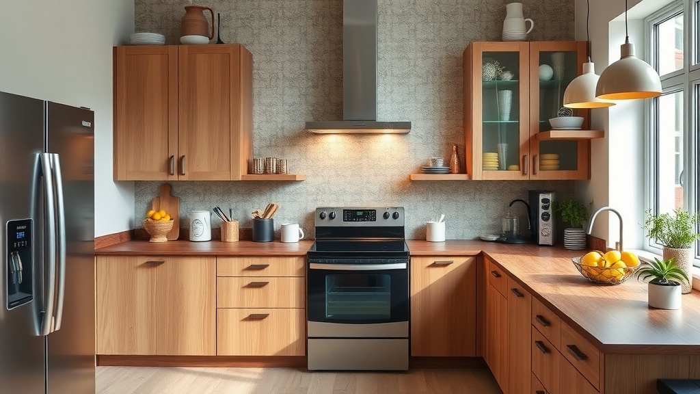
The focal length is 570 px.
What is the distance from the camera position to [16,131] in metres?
2.10

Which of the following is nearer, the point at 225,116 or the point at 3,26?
the point at 3,26

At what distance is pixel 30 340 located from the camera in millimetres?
2207

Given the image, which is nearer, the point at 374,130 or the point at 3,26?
the point at 3,26

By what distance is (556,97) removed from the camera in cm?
380

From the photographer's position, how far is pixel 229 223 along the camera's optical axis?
4043 millimetres

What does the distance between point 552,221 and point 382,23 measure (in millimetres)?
1827

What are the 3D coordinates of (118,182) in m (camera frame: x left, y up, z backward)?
(1.62, 0.10, -4.02)

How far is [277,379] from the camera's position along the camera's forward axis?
11.5 ft

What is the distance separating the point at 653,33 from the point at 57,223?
124 inches

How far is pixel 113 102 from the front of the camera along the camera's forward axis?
12.9 feet

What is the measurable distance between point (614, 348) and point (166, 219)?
3.19 m

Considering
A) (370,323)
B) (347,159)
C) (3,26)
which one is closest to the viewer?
(3,26)

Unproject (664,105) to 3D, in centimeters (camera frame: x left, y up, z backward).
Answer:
(-171, 50, -312)

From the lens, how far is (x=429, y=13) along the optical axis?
4141mm

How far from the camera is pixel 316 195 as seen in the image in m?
4.23

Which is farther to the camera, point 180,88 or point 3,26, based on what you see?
point 180,88

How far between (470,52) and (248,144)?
1653 millimetres

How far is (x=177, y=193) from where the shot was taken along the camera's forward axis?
427cm

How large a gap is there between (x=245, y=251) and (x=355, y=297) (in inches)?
29.5

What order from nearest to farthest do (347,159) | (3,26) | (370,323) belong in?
(3,26), (370,323), (347,159)

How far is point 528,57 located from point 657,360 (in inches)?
101

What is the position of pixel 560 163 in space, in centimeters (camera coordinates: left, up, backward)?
(-139, 22, -379)
